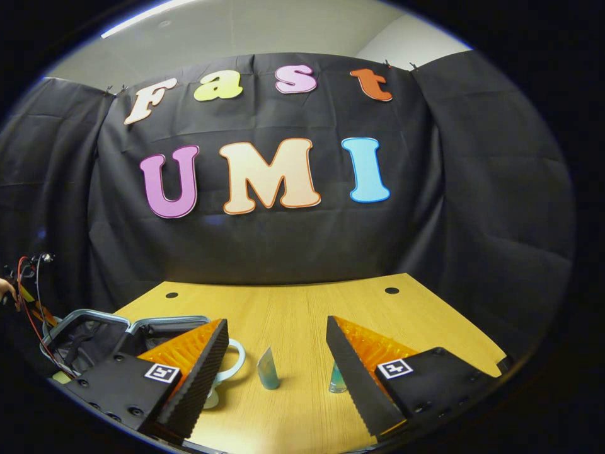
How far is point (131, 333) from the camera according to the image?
286 mm

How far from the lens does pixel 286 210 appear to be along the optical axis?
78.0 centimetres

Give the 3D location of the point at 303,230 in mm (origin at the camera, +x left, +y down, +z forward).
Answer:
(-4, 15, 795)

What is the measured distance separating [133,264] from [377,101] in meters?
1.557

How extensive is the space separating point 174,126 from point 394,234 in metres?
1.156

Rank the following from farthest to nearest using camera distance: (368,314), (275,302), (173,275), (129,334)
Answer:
(173,275)
(275,302)
(368,314)
(129,334)

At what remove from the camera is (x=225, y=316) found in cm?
56.1

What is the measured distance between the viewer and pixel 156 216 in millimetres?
730

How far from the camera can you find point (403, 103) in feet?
2.639

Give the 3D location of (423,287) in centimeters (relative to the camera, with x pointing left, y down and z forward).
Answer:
(-51.6, 27.6, 70.6)

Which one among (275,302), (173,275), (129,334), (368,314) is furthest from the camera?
(173,275)

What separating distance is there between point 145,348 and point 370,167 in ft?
3.473

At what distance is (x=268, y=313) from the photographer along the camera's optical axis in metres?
0.599

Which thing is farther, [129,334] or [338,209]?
[338,209]

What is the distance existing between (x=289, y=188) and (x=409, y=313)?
2.197 feet

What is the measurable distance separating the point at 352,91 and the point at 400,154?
0.434 m

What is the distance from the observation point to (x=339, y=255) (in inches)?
32.44

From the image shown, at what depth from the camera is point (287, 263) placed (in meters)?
0.804

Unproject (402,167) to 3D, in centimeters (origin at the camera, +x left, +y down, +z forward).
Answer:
(-46.6, -30.9, 82.1)

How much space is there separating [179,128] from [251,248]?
717mm

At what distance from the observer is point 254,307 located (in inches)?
24.91

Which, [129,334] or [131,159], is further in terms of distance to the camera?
[131,159]

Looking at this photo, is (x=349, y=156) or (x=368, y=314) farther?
(x=349, y=156)
